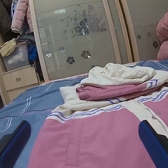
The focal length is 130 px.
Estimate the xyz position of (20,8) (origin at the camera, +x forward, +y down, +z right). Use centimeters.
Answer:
(117.8, -86.1, -72.0)

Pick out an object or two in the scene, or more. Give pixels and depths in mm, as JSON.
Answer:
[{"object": "bed", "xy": [9, 112], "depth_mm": 540}, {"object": "pink jacket", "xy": [105, 150], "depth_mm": 208}]

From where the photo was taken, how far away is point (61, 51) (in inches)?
50.47

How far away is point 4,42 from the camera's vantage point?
1.401 m

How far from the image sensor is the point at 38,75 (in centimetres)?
137.0

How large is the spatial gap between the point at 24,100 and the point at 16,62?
919 millimetres

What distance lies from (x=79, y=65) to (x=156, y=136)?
4.162ft

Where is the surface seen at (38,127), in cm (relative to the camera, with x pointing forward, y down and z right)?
(34.1, 12.2, -12.9)

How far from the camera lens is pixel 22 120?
16.00 inches

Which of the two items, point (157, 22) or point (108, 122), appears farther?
point (157, 22)

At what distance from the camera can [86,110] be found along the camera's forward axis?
408 mm

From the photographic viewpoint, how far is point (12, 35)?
1.366 m

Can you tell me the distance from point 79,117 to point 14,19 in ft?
4.464

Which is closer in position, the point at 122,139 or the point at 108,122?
the point at 122,139

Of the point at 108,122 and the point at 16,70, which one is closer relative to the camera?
the point at 108,122

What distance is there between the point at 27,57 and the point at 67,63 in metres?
0.467

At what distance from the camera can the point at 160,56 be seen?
1.119m

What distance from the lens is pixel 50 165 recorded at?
192 millimetres
